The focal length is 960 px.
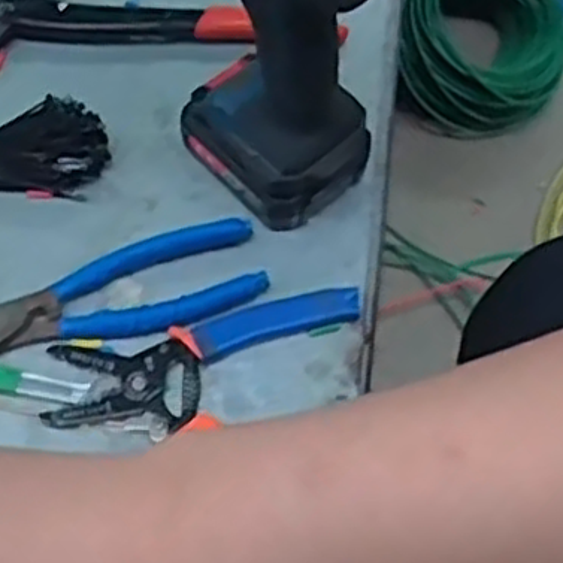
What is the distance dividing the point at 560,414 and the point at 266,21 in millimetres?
225

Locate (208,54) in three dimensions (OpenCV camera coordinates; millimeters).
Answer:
(-44, -137, 569)

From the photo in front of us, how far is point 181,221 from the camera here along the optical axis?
1.688 ft

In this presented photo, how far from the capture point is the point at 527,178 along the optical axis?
1.09 metres

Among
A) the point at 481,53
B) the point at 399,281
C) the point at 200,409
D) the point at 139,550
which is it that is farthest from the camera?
the point at 481,53

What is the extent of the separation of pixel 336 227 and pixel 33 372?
0.581 feet

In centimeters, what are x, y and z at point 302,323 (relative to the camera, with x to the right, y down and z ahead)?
(1.0, 2.1, 49.0)

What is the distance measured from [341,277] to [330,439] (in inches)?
9.43

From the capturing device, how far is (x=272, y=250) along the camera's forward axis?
1.695 feet

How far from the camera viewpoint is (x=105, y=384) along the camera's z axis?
0.47 metres

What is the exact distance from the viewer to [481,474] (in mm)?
269

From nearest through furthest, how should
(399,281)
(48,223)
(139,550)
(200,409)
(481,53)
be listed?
(139,550)
(200,409)
(48,223)
(399,281)
(481,53)

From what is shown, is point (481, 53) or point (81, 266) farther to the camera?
point (481, 53)

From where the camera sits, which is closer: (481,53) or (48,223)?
(48,223)

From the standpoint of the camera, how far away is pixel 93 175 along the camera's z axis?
20.83 inches

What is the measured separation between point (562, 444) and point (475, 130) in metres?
0.86

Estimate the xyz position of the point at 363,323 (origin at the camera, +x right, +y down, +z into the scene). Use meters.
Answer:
(0.042, 0.021, 0.498)

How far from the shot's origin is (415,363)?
1.00m

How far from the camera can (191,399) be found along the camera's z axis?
475 millimetres

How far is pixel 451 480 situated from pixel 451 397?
28 millimetres

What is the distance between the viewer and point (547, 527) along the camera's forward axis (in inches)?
10.69

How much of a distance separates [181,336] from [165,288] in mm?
32

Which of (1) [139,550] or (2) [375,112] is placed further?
(2) [375,112]
